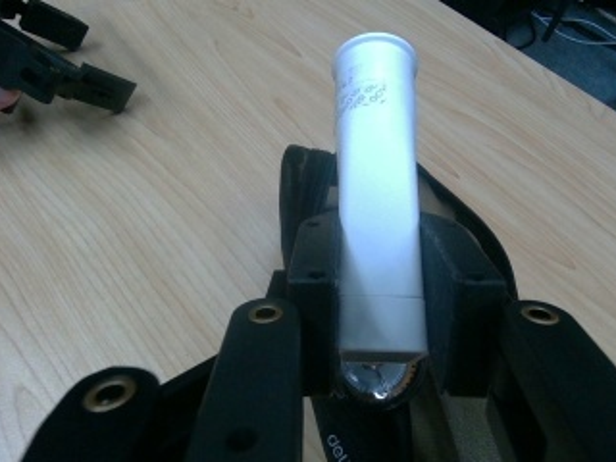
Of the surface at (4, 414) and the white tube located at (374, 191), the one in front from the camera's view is the white tube located at (374, 191).
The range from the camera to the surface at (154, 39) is 36.5 cm.
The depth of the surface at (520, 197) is 29.4 cm.
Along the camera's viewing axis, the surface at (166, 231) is 25.7 cm out.
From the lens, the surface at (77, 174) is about 27.7 cm away.
